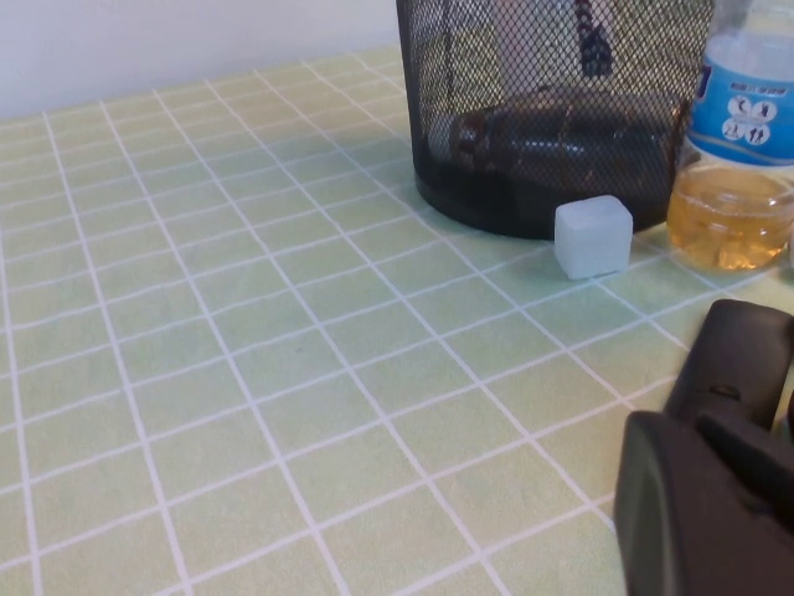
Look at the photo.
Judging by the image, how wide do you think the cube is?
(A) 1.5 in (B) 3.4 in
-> A
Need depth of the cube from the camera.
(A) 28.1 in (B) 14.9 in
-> B
